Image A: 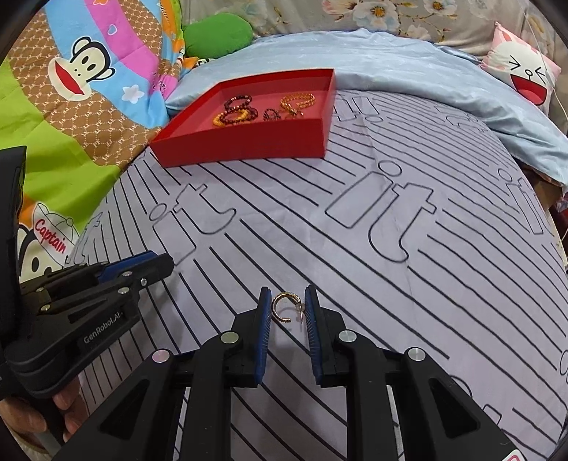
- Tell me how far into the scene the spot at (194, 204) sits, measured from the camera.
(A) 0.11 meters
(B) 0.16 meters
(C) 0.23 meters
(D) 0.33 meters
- (C) 0.23 meters
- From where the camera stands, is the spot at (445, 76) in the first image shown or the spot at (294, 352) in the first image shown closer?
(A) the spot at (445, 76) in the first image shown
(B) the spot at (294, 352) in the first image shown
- (B) the spot at (294, 352) in the first image shown
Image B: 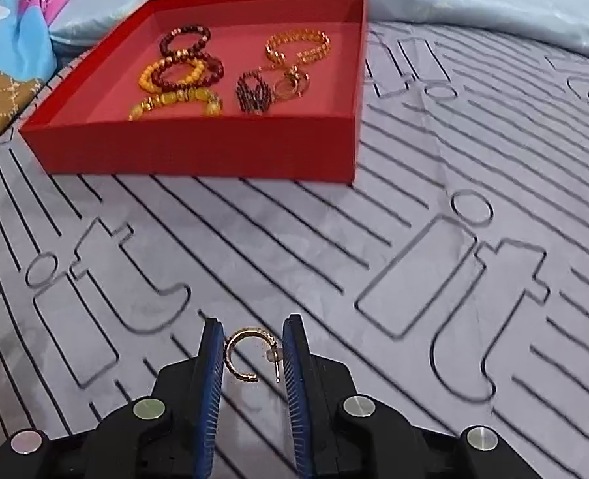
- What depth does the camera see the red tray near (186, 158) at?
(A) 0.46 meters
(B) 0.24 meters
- (B) 0.24 meters
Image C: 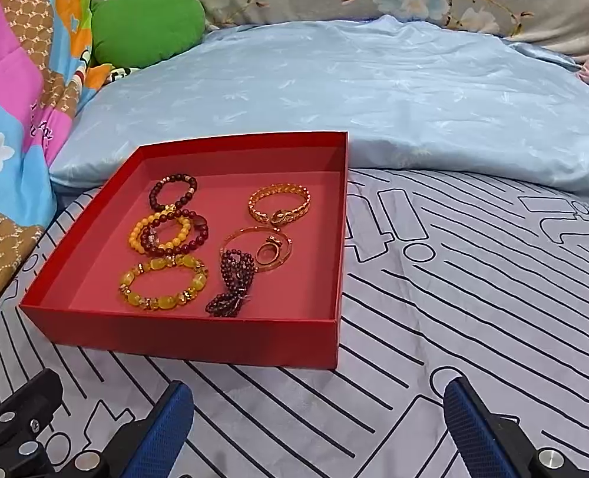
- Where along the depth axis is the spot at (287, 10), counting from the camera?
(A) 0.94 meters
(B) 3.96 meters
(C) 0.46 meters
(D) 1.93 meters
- (A) 0.94 meters
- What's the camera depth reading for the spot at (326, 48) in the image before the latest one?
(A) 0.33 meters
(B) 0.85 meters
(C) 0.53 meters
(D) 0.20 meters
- (A) 0.33 meters
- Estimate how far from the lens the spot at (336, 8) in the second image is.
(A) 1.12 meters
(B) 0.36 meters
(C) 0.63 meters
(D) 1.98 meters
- (B) 0.36 meters
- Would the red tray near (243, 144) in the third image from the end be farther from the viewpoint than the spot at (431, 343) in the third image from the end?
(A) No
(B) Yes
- (B) Yes
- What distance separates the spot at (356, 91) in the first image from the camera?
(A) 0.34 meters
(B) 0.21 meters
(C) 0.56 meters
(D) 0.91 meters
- (A) 0.34 meters
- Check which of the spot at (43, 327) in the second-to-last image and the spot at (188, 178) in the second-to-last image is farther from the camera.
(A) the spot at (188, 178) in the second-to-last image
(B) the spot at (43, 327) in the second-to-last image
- (A) the spot at (188, 178) in the second-to-last image
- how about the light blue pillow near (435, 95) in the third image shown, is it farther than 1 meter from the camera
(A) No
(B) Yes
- (A) No
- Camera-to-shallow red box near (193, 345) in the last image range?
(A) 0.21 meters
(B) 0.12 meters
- (A) 0.21 meters
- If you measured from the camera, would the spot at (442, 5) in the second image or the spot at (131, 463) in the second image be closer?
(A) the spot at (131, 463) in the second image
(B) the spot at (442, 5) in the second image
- (A) the spot at (131, 463) in the second image
